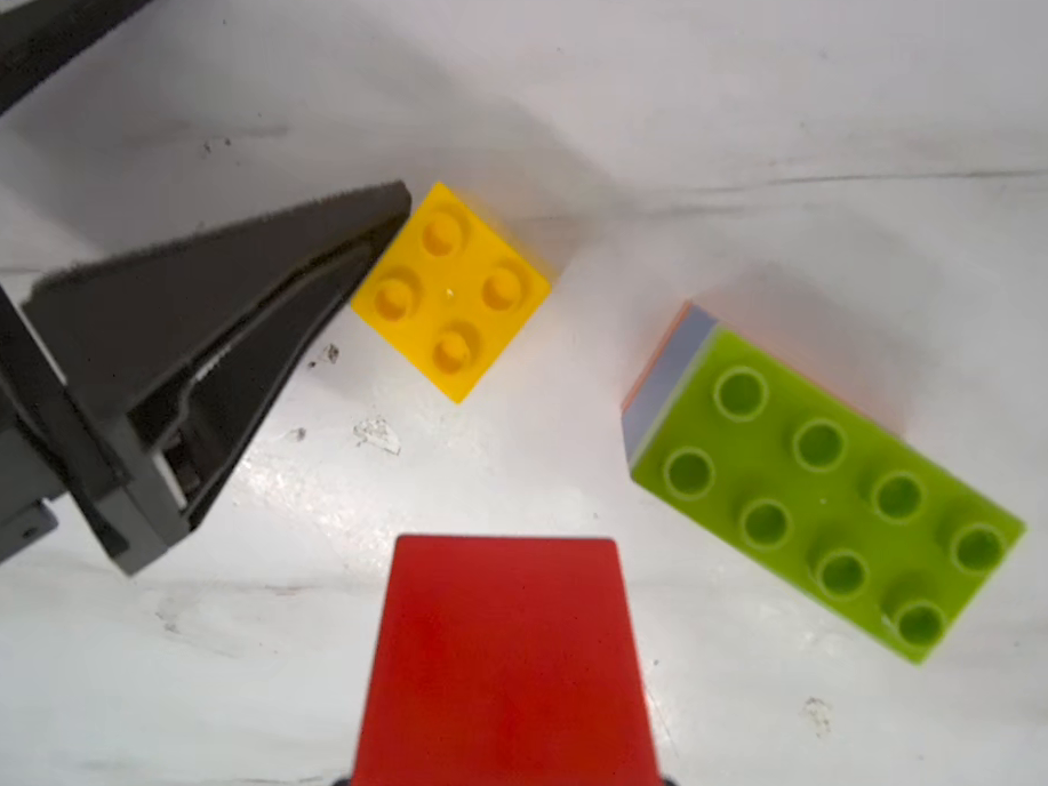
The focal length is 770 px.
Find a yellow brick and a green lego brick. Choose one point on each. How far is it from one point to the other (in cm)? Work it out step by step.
Yellow brick: pixel (452, 290), depth ≈ 15.8 cm
Green lego brick: pixel (810, 490), depth ≈ 13.9 cm
Gap across the image ≈ 7.6 cm
Depth gap = 15.8 - 13.9 = 1.9 cm
Distance = sqrt(gap across the image^2 + depth gap^2) = sqrt(7.6^2 + 1.9^2) = 7.8 cm
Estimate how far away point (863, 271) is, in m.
0.185
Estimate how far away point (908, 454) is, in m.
0.134
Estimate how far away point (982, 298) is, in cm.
18.3
